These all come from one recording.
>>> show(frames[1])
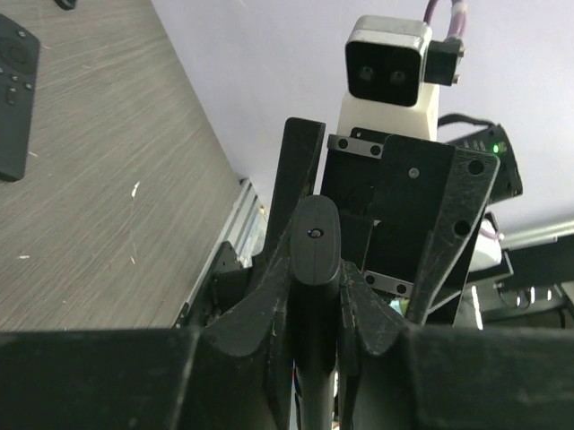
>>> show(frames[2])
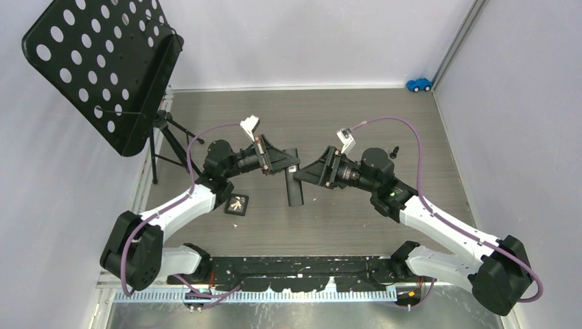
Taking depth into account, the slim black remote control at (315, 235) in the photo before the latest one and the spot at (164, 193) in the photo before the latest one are 46.0 centimeters apart.
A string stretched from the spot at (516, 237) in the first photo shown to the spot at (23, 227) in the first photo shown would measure 85.0 centimeters.
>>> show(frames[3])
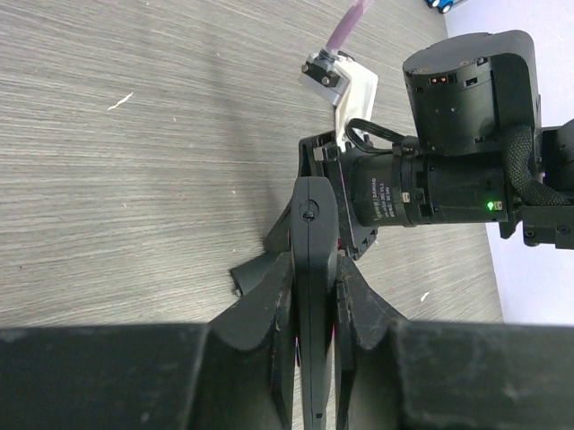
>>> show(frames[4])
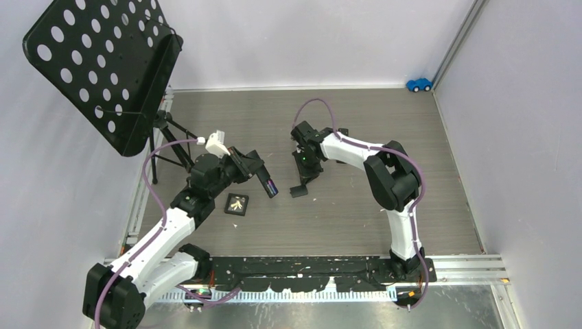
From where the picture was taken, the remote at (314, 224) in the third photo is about 10.9 centimeters away.
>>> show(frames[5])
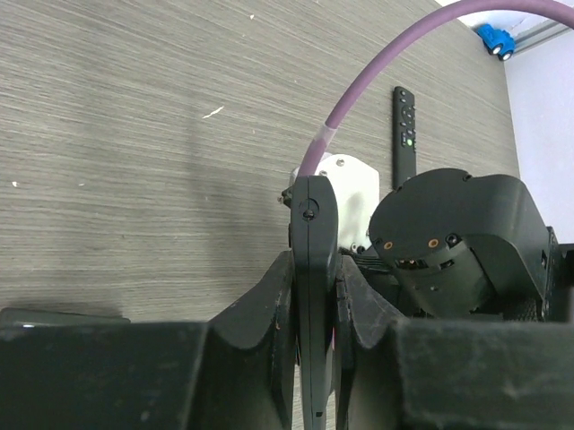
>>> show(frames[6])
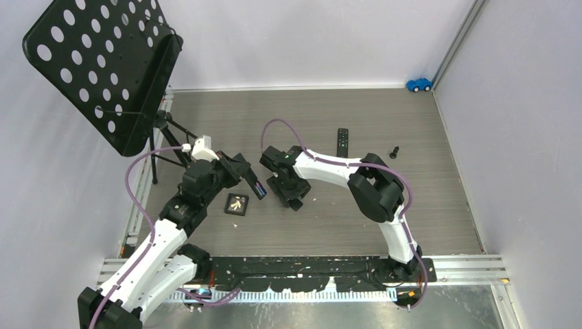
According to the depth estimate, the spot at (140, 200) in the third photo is 30.0 centimeters from the camera.
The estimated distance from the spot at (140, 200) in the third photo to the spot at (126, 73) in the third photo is 10.1 centimeters.
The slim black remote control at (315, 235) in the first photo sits 11.3 centimeters from the camera.
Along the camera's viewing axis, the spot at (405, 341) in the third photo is 3.4 centimeters out.
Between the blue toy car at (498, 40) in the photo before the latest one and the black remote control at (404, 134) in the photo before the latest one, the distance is 44.1 centimeters.
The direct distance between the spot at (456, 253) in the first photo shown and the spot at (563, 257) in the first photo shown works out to 88.2 centimeters.
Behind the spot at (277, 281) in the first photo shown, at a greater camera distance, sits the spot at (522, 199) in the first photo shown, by 65.1 centimeters.
